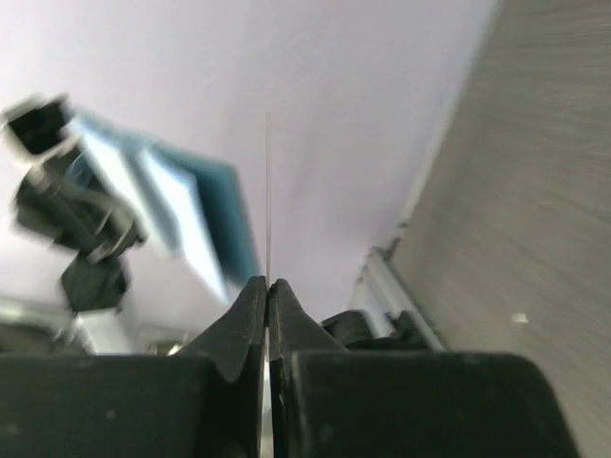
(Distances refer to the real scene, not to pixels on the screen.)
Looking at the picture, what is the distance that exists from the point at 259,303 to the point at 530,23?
23.36 inches

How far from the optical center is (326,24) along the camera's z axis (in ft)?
2.26

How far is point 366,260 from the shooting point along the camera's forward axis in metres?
0.88

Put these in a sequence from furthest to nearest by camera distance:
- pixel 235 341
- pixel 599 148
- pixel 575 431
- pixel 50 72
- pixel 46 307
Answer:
pixel 46 307, pixel 50 72, pixel 599 148, pixel 575 431, pixel 235 341

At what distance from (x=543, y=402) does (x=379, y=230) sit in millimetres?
840

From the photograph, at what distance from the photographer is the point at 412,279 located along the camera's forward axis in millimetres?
677

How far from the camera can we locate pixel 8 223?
72.7 cm

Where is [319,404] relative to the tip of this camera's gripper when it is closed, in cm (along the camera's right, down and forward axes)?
(1.5, -0.6, -11.7)

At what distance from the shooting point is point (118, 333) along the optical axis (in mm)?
472

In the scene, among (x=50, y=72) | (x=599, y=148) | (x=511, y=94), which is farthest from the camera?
(x=50, y=72)

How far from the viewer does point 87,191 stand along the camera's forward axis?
1.079 ft

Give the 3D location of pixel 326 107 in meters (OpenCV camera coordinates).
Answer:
(0.037, -0.217, 0.745)

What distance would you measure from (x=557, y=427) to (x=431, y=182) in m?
0.69

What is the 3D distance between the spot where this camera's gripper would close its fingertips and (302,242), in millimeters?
699

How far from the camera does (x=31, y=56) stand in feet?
2.06

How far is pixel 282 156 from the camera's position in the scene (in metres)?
0.77

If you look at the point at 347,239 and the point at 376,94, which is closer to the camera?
the point at 376,94

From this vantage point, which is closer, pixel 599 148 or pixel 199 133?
pixel 599 148

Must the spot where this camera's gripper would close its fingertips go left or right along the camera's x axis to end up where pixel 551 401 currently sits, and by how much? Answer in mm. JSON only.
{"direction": "right", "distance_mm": 34}

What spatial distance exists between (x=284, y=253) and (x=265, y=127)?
0.848 ft

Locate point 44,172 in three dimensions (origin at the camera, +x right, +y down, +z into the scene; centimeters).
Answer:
(-22.3, -4.9, 33.5)

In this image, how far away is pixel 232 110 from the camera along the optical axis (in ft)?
2.36

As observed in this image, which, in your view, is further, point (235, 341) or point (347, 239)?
point (347, 239)

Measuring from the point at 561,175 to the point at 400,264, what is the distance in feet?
1.05

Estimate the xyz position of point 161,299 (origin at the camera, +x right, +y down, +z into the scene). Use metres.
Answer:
(-0.299, 0.146, 0.835)

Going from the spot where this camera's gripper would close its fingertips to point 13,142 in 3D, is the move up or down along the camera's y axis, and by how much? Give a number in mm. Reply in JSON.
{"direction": "up", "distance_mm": 94}

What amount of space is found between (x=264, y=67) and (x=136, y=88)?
219 millimetres
